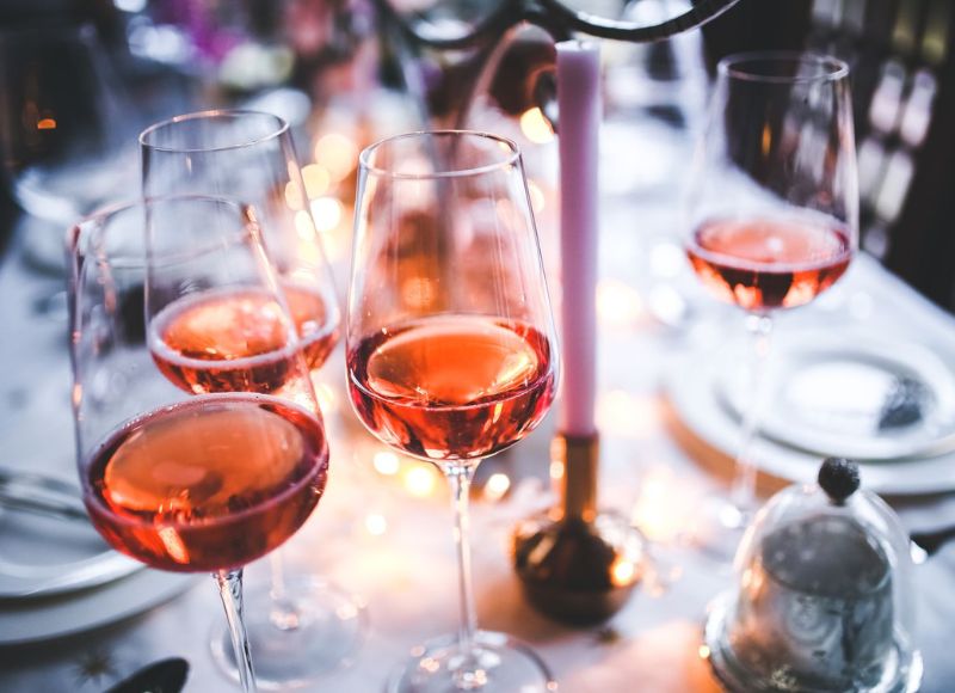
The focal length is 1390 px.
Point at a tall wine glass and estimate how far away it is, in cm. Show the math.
Position in the image: (307, 282)
Endpoints: (230, 110), (312, 679)
Apparent span = sqrt((312 - 230)**2 + (679 - 110)**2) = 575 px
True span ~ 26.3 cm
Distance from the camera = focal length * true span / apparent span = 1390 * 26.3 / 575 = 63.6 cm
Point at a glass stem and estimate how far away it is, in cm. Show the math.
Position in the image: (752, 421)
Endpoints: (738, 523), (764, 313)
Apparent span = sqrt((764 - 738)**2 + (523 - 313)**2) = 212 px
True span ~ 10.3 cm
Distance from the camera = focal length * true span / apparent span = 1390 * 10.3 / 212 = 67.5 cm
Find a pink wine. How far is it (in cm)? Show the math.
Position in the image: (207, 480)
Endpoints: (90, 509), (326, 454)
Apparent span = sqrt((326 - 90)**2 + (509 - 454)**2) = 242 px
True span ~ 9.2 cm
Distance from the camera = focal length * true span / apparent span = 1390 * 9.2 / 242 = 52.8 cm
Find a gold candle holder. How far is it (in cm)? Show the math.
Position in the image: (577, 544)
Endpoints: (572, 436), (581, 623)
Apparent span = sqrt((581 - 572)**2 + (623 - 436)**2) = 187 px
True span ~ 8.3 cm
Distance from the camera = focal length * true span / apparent span = 1390 * 8.3 / 187 = 61.7 cm
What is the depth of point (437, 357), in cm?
56.9
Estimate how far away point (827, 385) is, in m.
0.729
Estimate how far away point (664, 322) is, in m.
0.835
